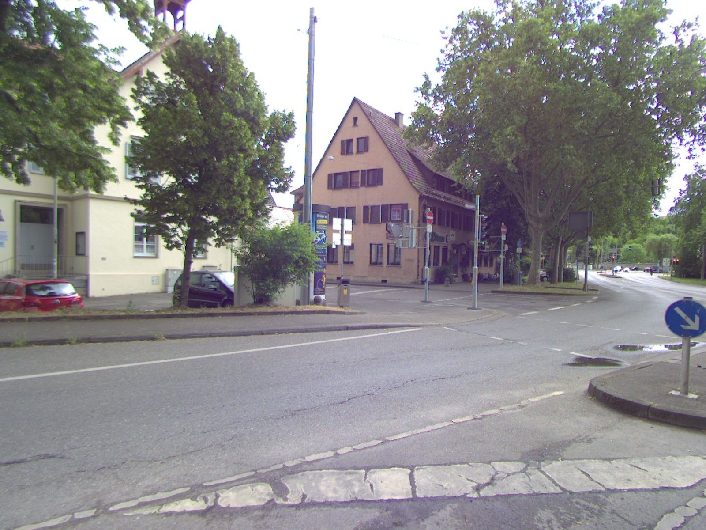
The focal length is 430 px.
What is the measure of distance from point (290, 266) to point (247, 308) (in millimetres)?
1631

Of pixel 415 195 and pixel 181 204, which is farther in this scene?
pixel 415 195

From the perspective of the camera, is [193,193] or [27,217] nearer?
[193,193]

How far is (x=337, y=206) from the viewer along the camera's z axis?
3633 centimetres

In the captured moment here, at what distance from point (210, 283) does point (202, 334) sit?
25.3ft

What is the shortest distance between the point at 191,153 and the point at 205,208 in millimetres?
1251

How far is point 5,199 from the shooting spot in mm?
20631

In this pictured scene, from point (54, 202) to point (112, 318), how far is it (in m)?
16.2

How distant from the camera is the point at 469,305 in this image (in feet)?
51.3

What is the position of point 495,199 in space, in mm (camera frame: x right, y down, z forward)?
(11649, -5108, 35061)

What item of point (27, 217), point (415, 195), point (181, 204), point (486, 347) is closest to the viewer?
point (486, 347)

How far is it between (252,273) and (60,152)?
6.58 metres

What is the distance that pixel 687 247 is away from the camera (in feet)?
247

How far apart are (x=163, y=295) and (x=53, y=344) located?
14.3 meters

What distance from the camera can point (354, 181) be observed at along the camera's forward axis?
116 feet

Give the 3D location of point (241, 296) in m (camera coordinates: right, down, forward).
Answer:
(-3.47, 0.93, 13.72)

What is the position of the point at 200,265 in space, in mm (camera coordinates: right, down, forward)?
(-8550, 25, 24882)

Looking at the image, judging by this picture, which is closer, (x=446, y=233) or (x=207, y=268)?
(x=207, y=268)

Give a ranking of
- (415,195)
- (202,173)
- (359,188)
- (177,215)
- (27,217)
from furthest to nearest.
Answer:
(359,188) > (415,195) > (27,217) > (177,215) > (202,173)

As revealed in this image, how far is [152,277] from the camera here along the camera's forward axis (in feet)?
75.3

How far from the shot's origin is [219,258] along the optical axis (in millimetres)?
25821

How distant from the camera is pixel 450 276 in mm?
34402

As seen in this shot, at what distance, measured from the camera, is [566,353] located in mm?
7655
